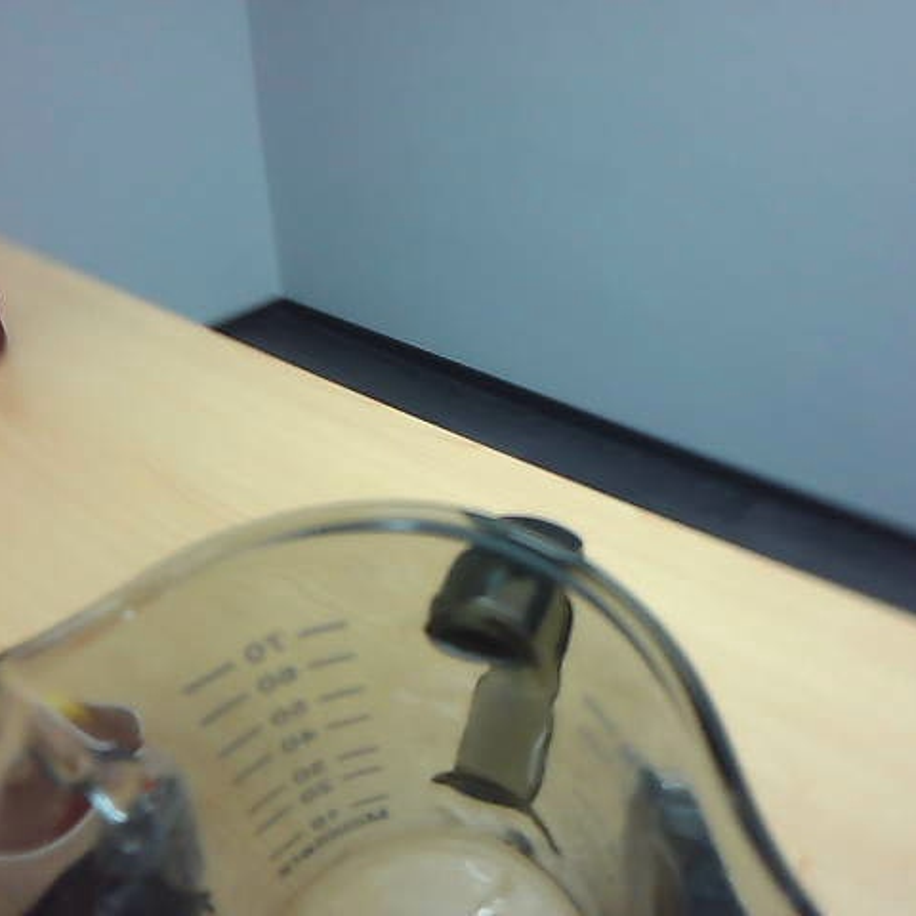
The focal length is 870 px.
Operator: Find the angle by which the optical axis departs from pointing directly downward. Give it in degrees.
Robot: 56 deg
